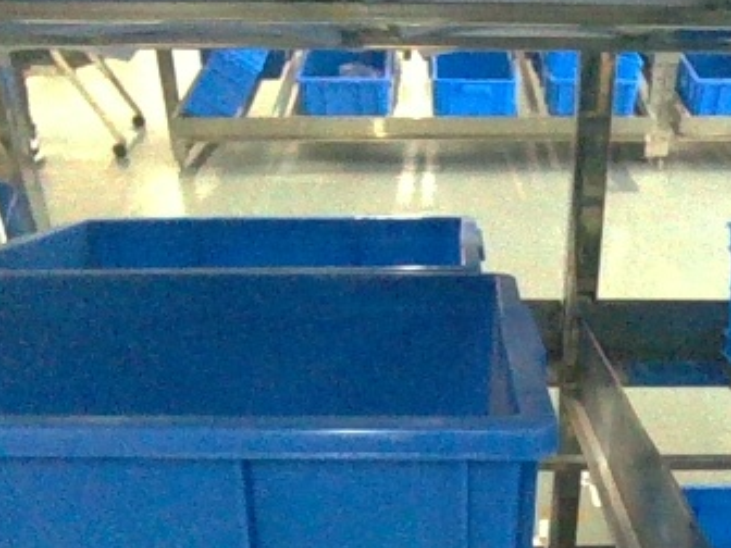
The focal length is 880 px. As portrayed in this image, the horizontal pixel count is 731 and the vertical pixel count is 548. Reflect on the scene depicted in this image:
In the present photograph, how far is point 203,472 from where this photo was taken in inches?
15.35

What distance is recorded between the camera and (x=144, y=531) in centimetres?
40.4

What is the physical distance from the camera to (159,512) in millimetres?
399

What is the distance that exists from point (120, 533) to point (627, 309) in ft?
2.490

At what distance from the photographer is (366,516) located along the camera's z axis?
15.29 inches

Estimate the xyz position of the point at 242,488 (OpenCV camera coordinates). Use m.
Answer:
(-0.053, 0.094, 0.387)

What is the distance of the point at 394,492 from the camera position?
0.383m

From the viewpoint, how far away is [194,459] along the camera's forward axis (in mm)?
389

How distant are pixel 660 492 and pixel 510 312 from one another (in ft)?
0.613

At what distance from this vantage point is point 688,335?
3.381 ft

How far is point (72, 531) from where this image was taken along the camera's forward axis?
0.410m

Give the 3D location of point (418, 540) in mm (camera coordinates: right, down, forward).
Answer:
(24, 121, 389)

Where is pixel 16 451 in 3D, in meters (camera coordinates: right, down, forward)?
(-0.143, 0.074, 0.381)

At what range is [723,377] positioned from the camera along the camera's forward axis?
3.264 feet

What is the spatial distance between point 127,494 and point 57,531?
0.041 meters
